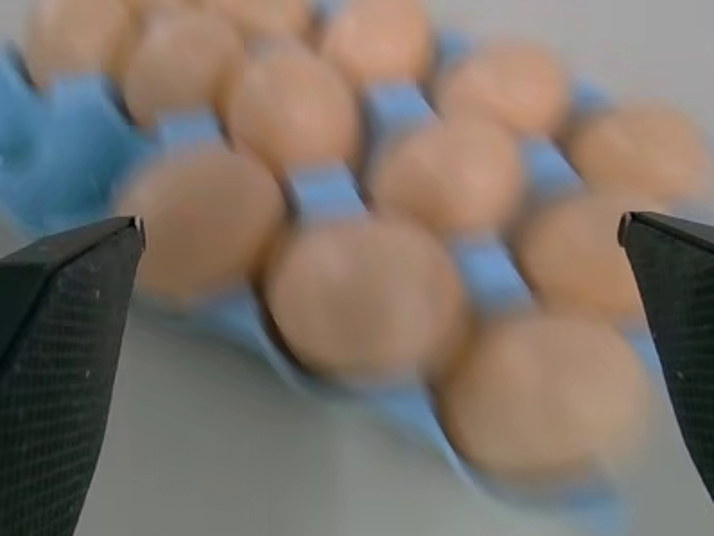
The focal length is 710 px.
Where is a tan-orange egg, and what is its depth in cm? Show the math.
Position in the image: (449, 174)
Edges: (372, 176), (522, 176)
Size in the image = 522 - 372 = 150 px
Real size: about 4.6 cm
Distance = focal length * real size / size in the image = 710 * 4.6 / 150 = 21.8 cm
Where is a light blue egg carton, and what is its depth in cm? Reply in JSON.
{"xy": [45, 160], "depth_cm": 23.5}
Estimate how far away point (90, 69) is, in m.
0.26
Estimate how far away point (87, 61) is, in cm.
25.5
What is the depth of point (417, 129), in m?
0.22
